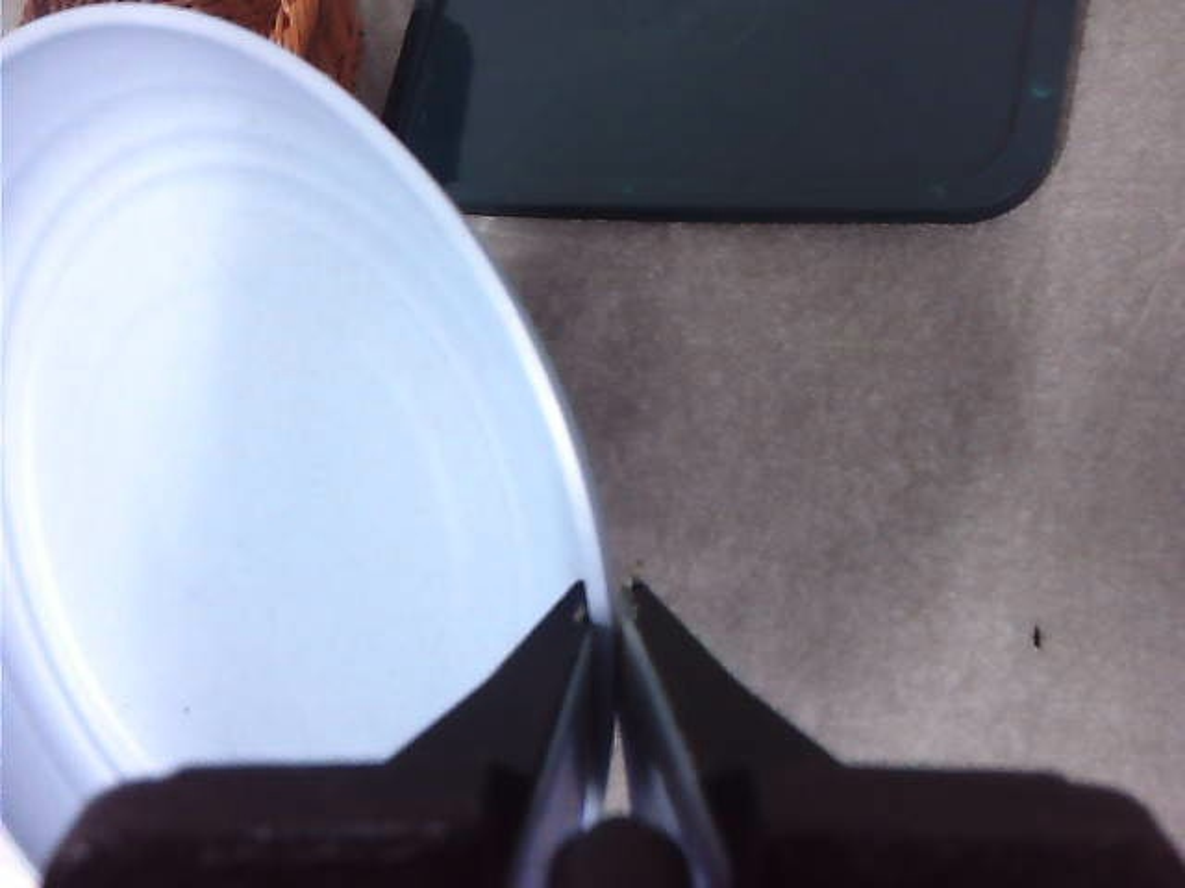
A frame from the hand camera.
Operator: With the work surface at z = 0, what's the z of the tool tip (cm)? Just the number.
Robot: 14.6
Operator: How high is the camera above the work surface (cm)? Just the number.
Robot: 26.3
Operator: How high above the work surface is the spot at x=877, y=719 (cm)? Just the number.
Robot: 0.0
